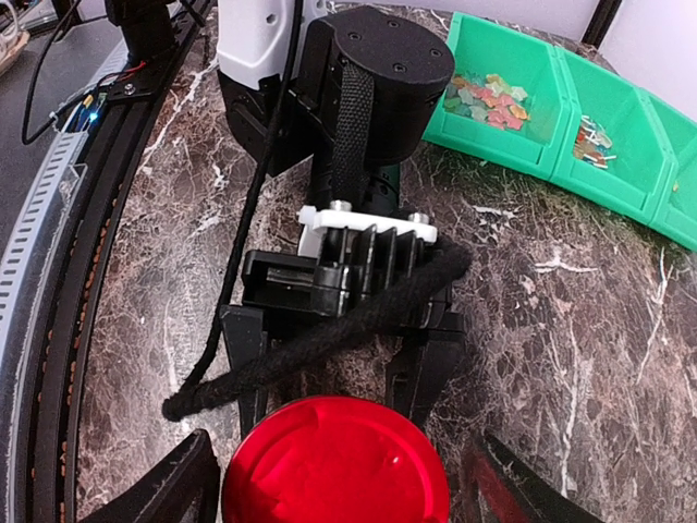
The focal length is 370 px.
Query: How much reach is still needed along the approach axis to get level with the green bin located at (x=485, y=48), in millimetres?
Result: 362 mm.
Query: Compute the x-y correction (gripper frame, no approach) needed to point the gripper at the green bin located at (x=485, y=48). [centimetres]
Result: Right by 16.5 cm / up by 15.3 cm.
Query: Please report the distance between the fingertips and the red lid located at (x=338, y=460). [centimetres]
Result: 0.5 cm.
